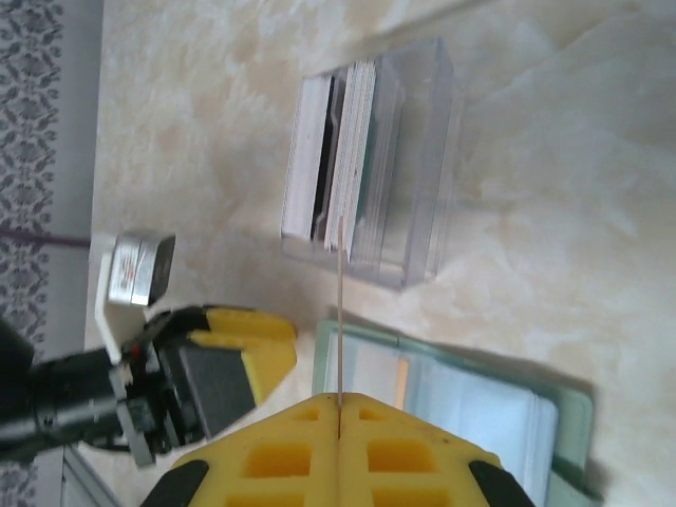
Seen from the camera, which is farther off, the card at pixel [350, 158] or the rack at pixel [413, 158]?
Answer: The rack.
